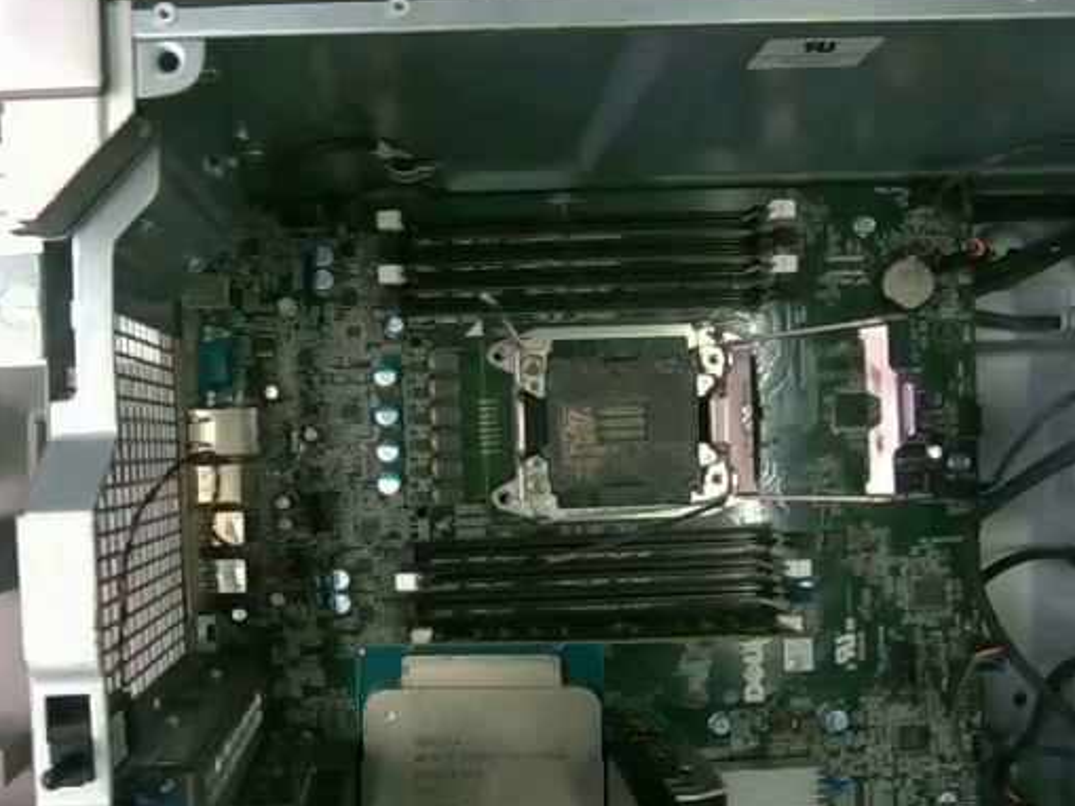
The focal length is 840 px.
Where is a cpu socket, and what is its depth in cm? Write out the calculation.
Pixel: (634, 414)
Edges: (514, 425), (752, 418)
Apparent span = √((752 − 514)² + (425 − 418)²) = 238 px
True span ≈ 9.2 cm
Distance from the camera = focal length × true span / apparent span = 840 × 9.2 / 238 = 32.5 cm
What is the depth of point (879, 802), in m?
0.332
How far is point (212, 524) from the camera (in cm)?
31.0
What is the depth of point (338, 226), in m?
0.328
